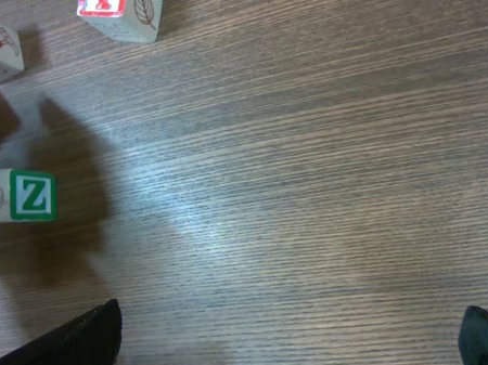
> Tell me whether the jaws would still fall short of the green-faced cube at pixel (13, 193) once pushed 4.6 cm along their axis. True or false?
true
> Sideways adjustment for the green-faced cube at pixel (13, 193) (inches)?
It's 6 in left.
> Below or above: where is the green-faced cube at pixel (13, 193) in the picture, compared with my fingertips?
The green-faced cube at pixel (13, 193) appears above the fingertips in the picture.
